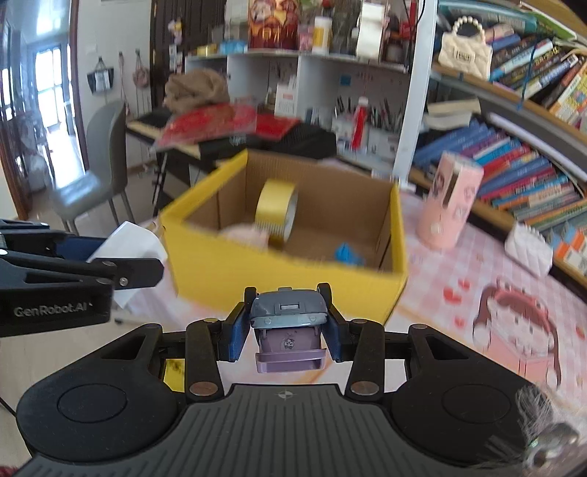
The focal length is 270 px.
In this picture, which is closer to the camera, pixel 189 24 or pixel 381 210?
pixel 381 210

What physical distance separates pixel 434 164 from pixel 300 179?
41.2 centimetres

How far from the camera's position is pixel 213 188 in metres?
0.331

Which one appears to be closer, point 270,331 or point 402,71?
point 270,331

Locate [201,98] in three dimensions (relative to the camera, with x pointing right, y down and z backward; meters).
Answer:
(-0.331, -0.584, -0.957)

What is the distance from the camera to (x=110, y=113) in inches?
42.71

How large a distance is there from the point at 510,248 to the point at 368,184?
36.1 centimetres

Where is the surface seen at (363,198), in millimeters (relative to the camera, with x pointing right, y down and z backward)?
(116, -67, -390)

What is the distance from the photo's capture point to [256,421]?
0.151 ft

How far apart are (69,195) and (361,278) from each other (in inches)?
61.27

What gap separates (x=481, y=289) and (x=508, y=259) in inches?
6.69

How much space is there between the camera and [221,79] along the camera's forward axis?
96.1cm

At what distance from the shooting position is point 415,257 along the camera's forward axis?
41.7 cm

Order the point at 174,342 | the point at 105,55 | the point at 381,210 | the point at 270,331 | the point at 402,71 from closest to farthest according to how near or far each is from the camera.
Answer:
the point at 174,342
the point at 270,331
the point at 381,210
the point at 402,71
the point at 105,55

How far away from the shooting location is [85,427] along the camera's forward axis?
1.36 inches

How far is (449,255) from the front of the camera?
1.403 ft

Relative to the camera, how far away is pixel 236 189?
0.405m

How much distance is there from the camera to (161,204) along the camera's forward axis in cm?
128.4

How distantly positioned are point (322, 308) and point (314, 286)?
12.1 cm

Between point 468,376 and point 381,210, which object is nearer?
point 468,376

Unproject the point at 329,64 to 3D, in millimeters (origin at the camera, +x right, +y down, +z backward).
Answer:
(160, -638, -812)

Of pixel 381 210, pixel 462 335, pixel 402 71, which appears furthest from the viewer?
pixel 402 71

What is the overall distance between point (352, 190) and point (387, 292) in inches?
8.35
